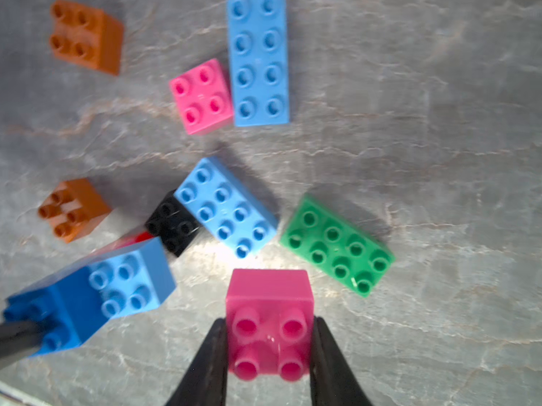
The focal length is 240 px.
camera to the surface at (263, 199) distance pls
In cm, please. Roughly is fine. 17 centimeters.
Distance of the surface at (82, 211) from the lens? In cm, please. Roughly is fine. 17 centimeters.
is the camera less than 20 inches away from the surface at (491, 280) Yes.
